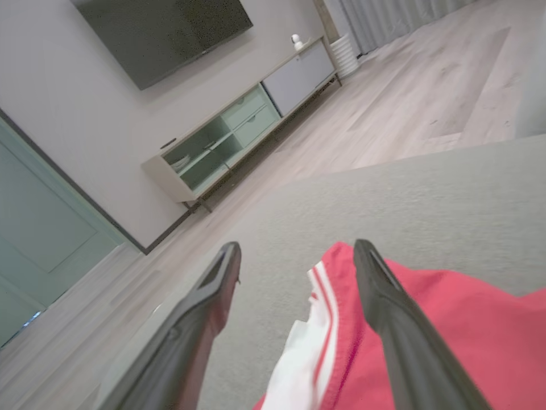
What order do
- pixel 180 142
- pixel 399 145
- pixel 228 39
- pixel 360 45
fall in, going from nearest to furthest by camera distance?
pixel 399 145 < pixel 180 142 < pixel 228 39 < pixel 360 45

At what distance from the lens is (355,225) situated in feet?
0.984

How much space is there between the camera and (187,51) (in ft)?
7.156

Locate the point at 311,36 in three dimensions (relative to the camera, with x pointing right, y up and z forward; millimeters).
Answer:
(402, 1740, 3013)

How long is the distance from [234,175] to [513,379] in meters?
2.419

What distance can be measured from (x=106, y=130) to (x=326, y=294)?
2.091 metres

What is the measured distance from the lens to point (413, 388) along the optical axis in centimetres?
5.5

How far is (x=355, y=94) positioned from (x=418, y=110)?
1.015 meters

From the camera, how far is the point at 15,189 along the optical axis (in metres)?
2.116

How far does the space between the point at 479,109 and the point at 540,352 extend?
1.297 meters

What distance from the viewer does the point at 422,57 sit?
6.901 feet

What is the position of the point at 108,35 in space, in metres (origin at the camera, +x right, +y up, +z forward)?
(-1.031, 1.064, 1.889)

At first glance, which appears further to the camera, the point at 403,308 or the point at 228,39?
the point at 228,39

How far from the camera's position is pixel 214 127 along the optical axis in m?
2.143

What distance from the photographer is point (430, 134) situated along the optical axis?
3.772 ft

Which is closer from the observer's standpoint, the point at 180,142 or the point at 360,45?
the point at 180,142

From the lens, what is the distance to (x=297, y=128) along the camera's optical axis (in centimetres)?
246.2

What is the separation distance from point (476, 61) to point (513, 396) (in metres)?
1.914

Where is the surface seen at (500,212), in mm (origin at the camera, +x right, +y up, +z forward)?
(175, -5, 202)

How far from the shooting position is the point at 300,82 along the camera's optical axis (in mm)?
2510

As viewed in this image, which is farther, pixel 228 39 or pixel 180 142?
pixel 228 39

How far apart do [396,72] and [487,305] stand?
2.454 metres

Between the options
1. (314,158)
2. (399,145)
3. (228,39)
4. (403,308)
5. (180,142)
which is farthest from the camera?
(228,39)
